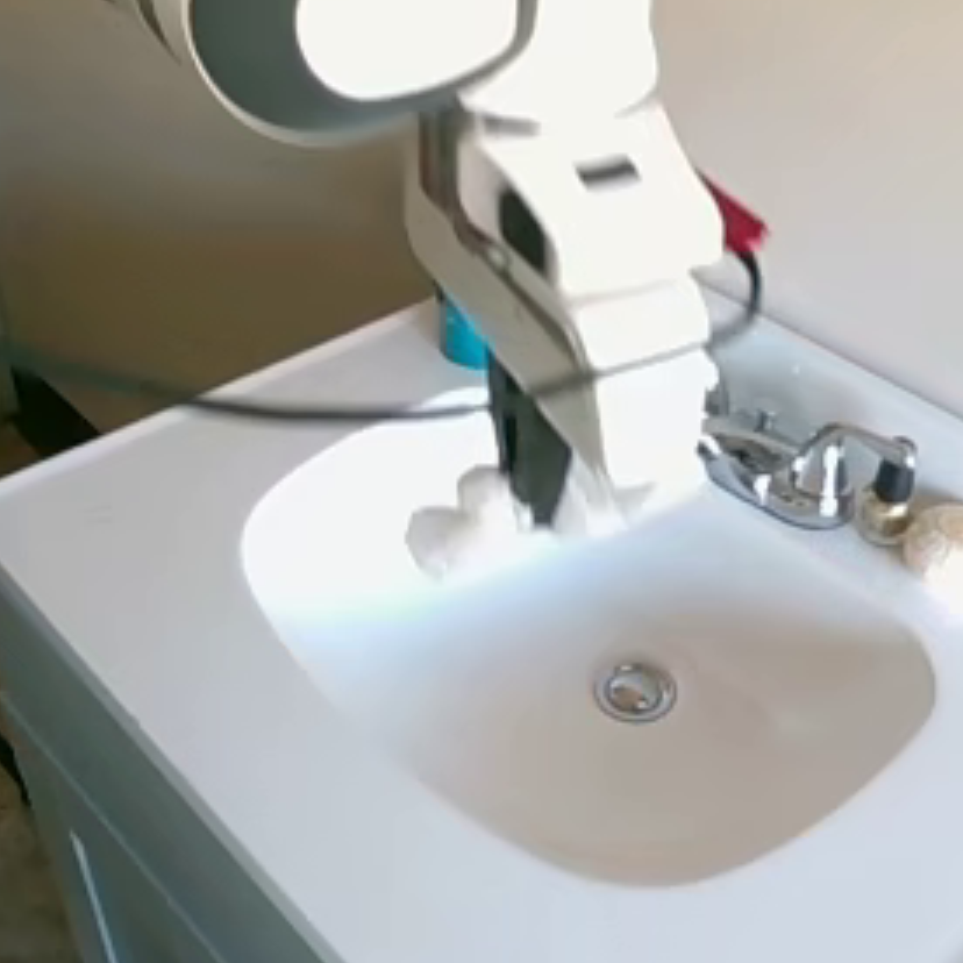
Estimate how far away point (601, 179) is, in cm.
46.4
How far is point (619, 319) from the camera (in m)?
0.461
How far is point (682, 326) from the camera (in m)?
0.472
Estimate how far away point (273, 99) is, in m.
0.396
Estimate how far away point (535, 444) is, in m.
0.577
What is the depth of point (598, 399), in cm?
47.0
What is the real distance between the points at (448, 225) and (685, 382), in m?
0.150
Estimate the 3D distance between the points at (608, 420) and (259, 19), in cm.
17.8
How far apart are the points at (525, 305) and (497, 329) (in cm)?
3.6
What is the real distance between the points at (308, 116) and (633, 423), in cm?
15.6
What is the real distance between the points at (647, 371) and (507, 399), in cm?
12.6
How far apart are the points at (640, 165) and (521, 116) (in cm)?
4.5
